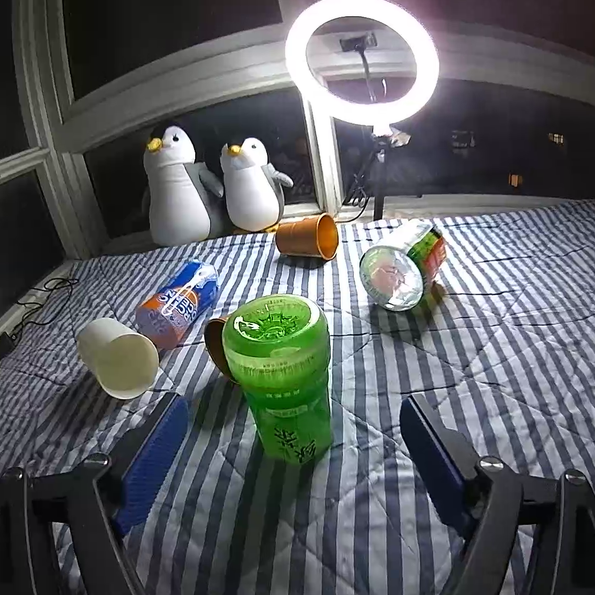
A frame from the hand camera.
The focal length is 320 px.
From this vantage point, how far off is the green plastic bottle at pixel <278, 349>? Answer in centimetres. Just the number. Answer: 17.4
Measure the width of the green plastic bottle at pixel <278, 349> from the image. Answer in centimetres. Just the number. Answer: 5.4
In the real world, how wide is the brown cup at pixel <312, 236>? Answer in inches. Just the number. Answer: 2.3
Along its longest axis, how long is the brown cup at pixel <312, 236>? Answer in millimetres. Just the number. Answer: 100
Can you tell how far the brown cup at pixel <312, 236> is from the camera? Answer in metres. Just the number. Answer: 0.471
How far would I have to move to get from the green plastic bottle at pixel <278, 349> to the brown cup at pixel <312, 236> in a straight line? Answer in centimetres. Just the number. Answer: 32.7
